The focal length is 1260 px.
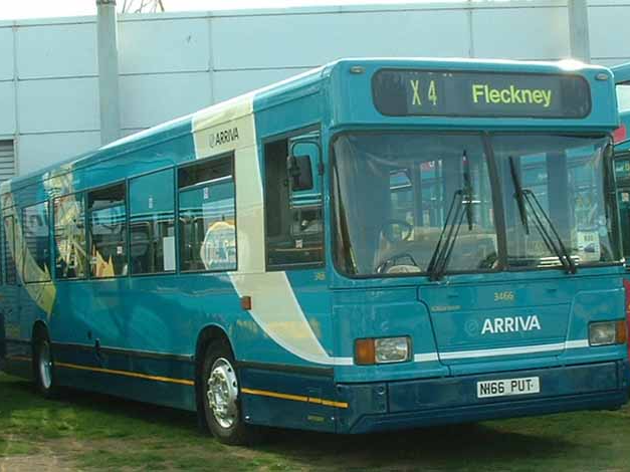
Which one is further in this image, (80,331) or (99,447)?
(80,331)

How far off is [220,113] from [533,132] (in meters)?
2.79

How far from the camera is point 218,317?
10696mm

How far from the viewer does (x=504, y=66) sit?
9445mm

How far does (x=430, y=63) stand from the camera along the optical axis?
30.1ft

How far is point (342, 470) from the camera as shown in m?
9.27

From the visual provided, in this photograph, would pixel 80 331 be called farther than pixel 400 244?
Yes

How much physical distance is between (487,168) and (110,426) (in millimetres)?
5634

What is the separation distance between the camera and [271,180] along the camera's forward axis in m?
9.77

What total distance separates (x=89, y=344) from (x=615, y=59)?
482 inches

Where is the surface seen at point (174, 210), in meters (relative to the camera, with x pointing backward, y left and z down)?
(-11.65, 1.30, -0.24)

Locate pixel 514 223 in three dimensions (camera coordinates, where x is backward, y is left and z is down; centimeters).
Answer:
(-913, -145, -9)

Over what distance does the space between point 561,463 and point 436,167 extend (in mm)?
2382

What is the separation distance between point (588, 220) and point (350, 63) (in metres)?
2.20

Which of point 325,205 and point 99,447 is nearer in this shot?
point 325,205

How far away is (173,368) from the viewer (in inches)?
463

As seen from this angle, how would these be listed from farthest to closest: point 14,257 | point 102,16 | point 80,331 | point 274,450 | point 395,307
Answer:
point 102,16 → point 14,257 → point 80,331 → point 274,450 → point 395,307

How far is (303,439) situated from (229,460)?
1182mm

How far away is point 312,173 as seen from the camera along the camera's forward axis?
8.98 meters

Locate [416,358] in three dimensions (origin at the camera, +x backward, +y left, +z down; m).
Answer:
(-8.80, -0.71, 0.85)

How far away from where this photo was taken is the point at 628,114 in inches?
499

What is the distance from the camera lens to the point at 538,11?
22608mm

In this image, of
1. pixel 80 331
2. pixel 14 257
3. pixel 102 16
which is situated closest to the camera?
pixel 80 331
